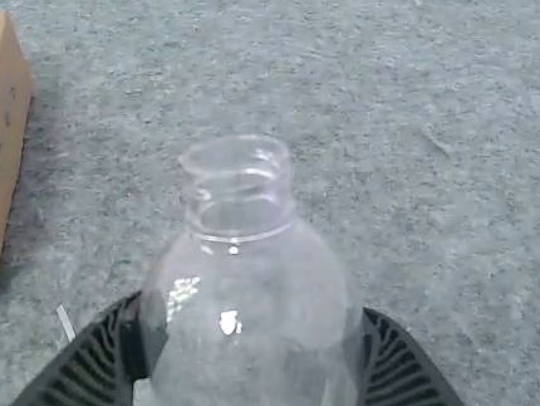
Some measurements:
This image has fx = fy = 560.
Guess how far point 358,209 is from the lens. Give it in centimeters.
About 30.9 cm.

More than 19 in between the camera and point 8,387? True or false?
False

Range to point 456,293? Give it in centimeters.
About 27.4 cm from the camera.

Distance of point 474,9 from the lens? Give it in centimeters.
Depth: 45.1 cm.

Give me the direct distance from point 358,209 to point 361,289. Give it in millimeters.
The distance is about 52 mm.

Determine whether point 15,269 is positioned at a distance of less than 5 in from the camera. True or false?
False

